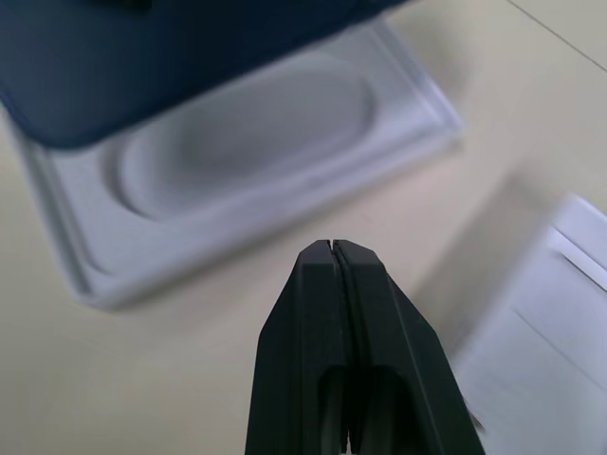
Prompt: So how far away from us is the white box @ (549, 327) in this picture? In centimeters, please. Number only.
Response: 16.0

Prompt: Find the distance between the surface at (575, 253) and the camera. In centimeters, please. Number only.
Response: 17.3

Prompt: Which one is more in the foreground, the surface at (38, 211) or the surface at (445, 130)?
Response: surface at (38, 211)

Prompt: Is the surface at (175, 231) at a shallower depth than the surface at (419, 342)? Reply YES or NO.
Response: NO

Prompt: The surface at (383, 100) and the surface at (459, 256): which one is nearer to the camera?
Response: surface at (459, 256)

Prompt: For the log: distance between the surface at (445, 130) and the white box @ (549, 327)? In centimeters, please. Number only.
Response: 10.6

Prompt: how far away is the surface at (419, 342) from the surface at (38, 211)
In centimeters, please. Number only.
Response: 16.4

